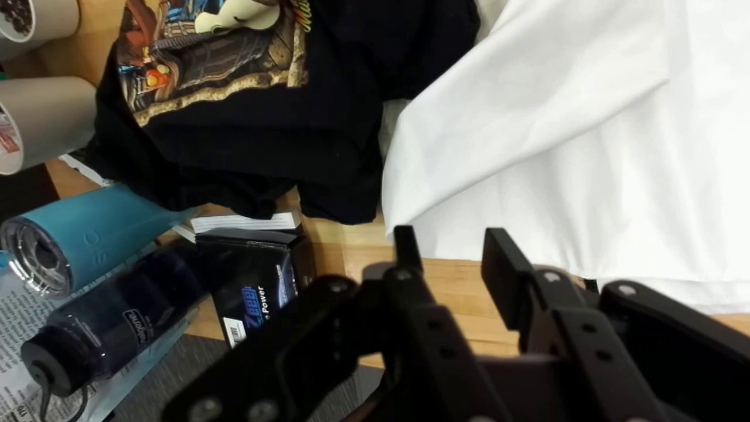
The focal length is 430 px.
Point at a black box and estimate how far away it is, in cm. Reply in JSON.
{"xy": [261, 267], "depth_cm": 48.5}
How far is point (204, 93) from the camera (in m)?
0.34
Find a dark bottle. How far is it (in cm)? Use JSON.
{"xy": [108, 324], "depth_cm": 42.5}
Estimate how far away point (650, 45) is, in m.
0.31
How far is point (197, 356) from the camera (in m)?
2.04
